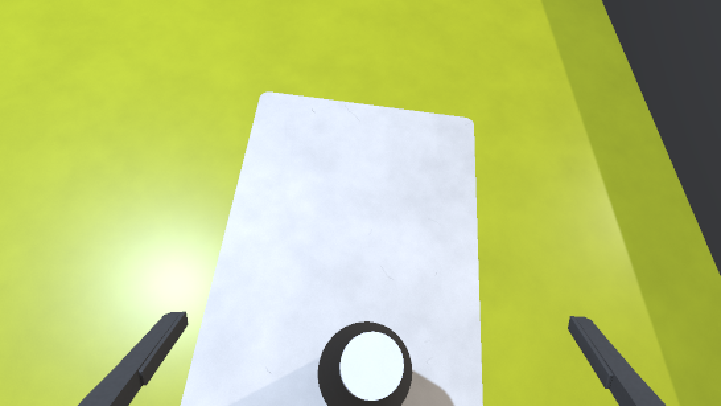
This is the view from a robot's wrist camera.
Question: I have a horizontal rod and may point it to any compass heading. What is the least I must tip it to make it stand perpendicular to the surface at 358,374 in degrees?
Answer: 90 deg

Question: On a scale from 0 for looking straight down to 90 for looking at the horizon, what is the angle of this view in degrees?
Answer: 25 deg

